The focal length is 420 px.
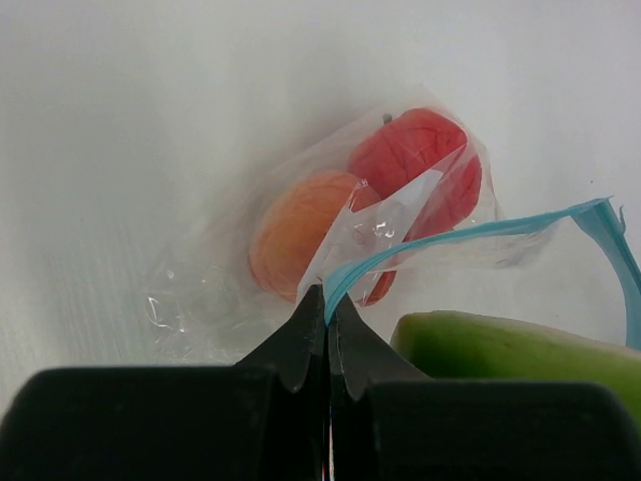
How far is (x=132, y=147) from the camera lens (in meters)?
0.191

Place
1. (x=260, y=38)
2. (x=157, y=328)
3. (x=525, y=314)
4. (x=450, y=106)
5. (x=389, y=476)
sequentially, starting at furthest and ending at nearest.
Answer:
(x=525, y=314)
(x=450, y=106)
(x=260, y=38)
(x=157, y=328)
(x=389, y=476)

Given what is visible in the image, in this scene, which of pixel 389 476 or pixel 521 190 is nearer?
pixel 389 476

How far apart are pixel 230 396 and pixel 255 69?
218mm

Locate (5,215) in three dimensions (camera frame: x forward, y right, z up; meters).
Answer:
(0.166, -0.125, 0.010)

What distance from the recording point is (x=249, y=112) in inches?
8.63

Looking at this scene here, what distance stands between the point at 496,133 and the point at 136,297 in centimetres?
27.0

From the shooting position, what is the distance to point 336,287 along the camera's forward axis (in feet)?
0.440

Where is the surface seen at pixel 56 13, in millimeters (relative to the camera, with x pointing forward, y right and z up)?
(180, -114, 98)

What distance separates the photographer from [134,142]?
191 millimetres

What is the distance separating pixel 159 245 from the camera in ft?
0.634

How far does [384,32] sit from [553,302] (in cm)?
24.3

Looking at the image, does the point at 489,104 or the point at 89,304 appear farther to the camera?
the point at 489,104

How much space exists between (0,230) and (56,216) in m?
0.020

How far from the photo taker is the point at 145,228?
7.52 inches

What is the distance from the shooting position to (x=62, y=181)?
6.95 inches

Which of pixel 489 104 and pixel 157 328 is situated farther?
pixel 489 104

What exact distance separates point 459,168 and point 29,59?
0.645ft

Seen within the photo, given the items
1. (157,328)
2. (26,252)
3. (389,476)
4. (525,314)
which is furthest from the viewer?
(525,314)

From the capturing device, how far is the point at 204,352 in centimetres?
20.0

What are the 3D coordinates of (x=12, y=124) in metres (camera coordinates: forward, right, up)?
(0.170, -0.125, 0.047)

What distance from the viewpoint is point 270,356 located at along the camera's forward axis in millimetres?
84

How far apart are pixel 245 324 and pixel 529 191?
0.248 metres
